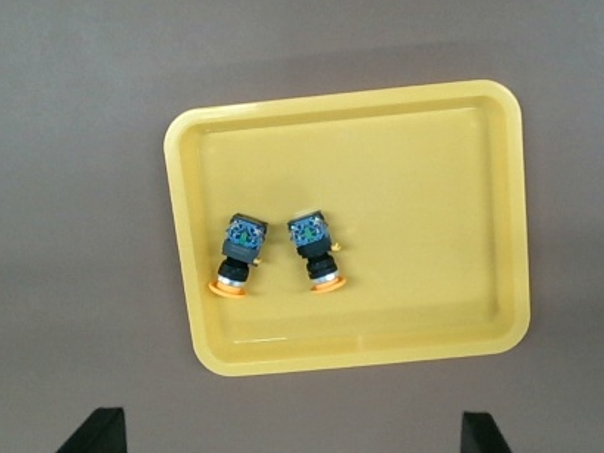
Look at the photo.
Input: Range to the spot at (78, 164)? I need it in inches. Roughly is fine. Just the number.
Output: 23
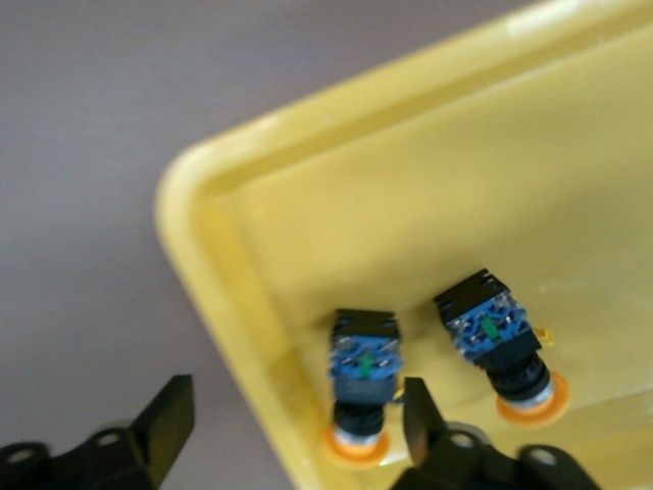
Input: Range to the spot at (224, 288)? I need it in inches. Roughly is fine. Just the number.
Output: 8
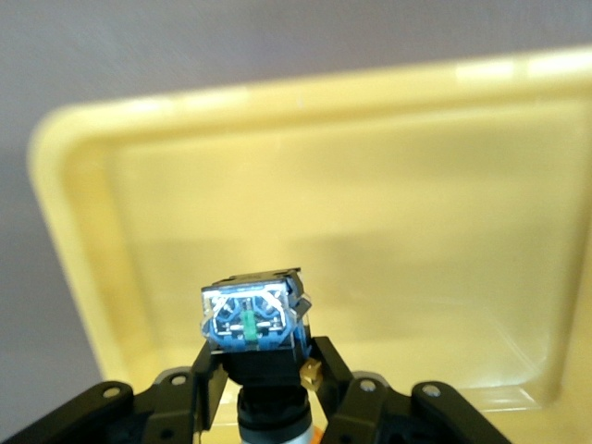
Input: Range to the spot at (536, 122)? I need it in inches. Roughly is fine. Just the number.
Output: 8
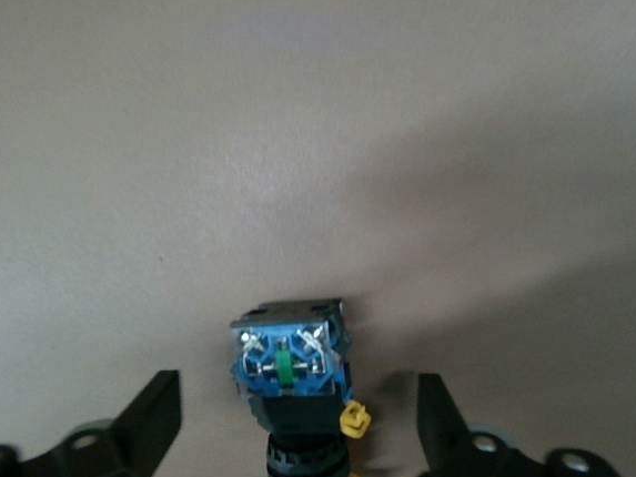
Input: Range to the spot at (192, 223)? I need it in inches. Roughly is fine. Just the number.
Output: 7
